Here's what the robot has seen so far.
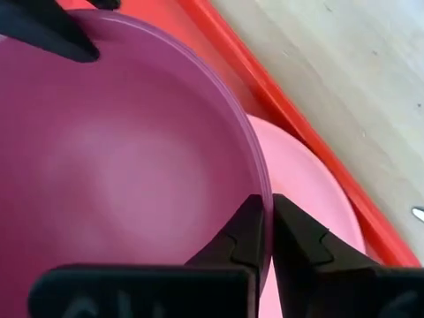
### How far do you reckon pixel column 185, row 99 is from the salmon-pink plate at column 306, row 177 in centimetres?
About 12.7 cm, straight-line.

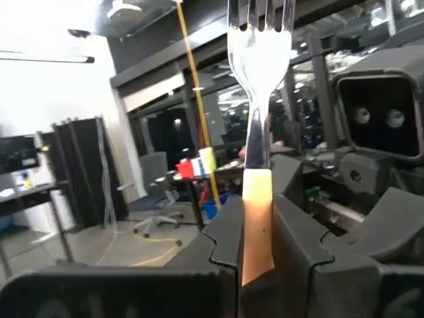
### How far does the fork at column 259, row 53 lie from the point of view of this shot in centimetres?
It's roughly 11.0 cm from the lens.

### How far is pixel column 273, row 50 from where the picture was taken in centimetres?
10.9 cm.

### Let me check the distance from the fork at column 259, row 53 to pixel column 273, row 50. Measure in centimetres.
0.5 cm or so.

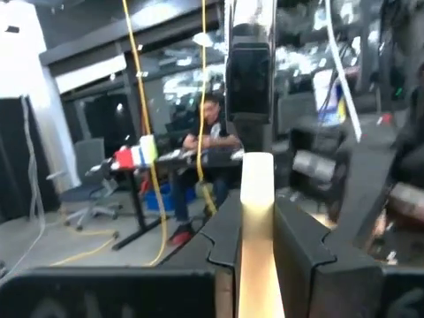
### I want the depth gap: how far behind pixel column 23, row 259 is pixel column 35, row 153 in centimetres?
Pixel column 35, row 153 is 119.6 cm farther back.

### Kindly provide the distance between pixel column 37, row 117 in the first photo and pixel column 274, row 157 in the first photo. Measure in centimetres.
Looks like 15.4 cm.

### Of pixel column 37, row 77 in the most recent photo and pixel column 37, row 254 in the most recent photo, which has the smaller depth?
Pretty sure it's pixel column 37, row 254 in the most recent photo.

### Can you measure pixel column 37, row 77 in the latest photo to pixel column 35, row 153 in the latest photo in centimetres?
That's roughly 108.2 cm.

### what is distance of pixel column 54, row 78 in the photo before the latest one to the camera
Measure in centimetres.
423.9 cm, roughly.

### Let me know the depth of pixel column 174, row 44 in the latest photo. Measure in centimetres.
About 366.6 cm.

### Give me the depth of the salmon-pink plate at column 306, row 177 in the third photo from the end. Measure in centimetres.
The salmon-pink plate at column 306, row 177 in the third photo from the end sits about 21.0 cm away.

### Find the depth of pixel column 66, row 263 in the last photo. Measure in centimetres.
The camera is 248.4 cm from pixel column 66, row 263 in the last photo.

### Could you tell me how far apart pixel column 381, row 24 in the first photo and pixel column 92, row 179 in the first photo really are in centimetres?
approx 20.9 cm

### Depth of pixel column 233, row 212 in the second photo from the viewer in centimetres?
8.8 cm from the camera.

